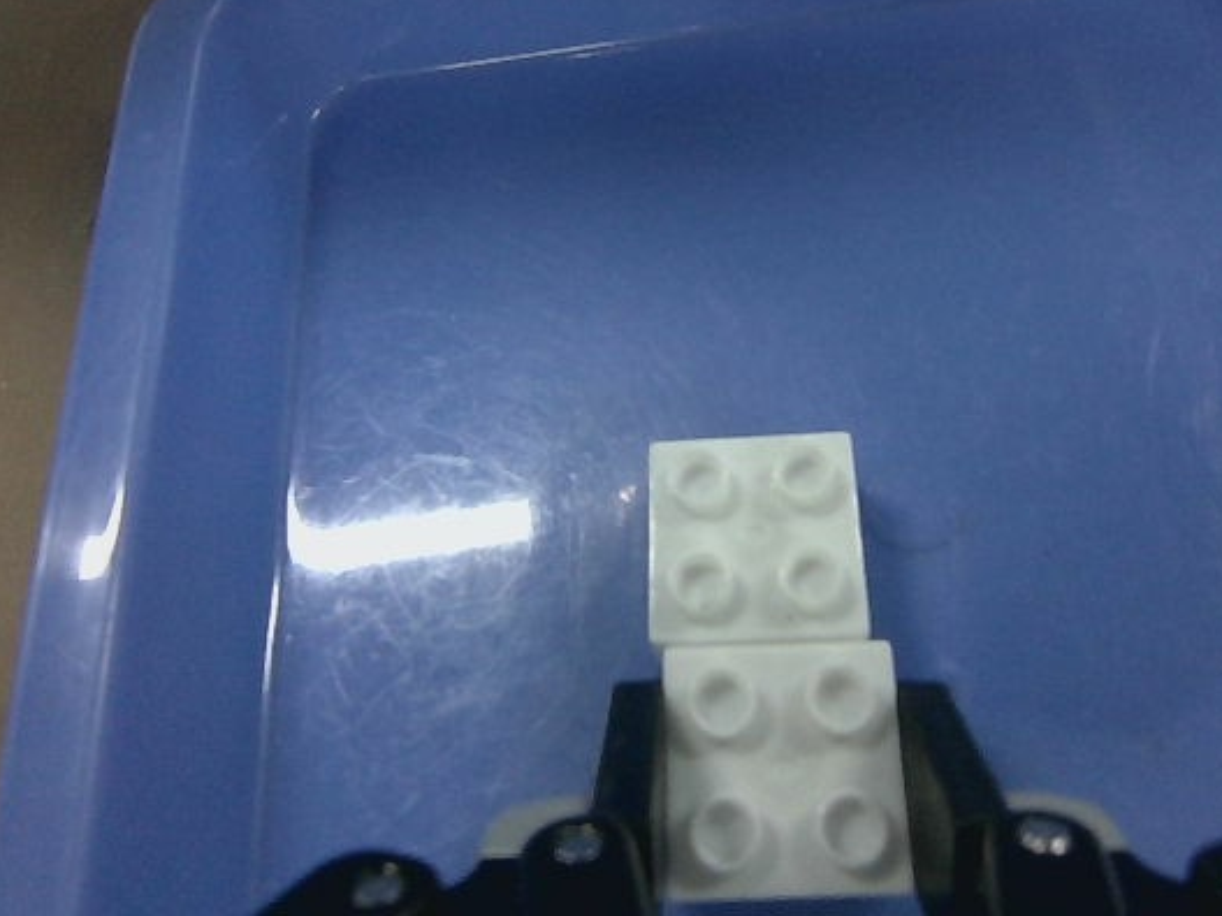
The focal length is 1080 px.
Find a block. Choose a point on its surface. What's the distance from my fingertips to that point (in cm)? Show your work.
Where the fingertips would meet: pixel (779, 747), depth ≈ 16.0 cm
Block: pixel (754, 515), depth ≈ 16.4 cm
Forward = object depth - fingertip depth = 16.4 - 16.0 = 0.4 cm
Right of the fingertips ≈ -0.4 cm
Down from the fingertips ≈ -3.4 cm
Straight-line distance = √(forward² + right² + down²) = √(0.4² + (-0.4)² + (-3.4)²) = 3.4 cm
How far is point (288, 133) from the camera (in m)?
0.229
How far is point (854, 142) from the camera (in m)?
0.222
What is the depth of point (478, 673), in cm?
17.6
